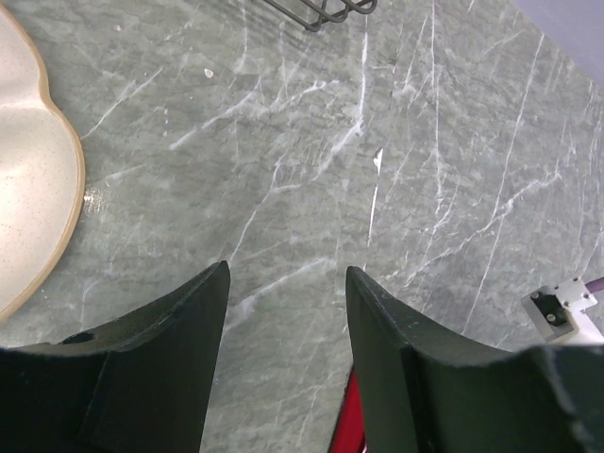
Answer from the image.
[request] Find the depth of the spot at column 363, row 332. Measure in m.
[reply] Its depth is about 0.109m.
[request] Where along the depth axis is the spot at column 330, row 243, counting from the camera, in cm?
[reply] That's 33.3cm.
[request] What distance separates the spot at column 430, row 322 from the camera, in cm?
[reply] The depth is 9.0cm.
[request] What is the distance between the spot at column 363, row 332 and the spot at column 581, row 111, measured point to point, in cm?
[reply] Around 69.1cm, point to point.
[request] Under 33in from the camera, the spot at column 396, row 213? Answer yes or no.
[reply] yes
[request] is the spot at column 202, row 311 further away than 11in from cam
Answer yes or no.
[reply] no
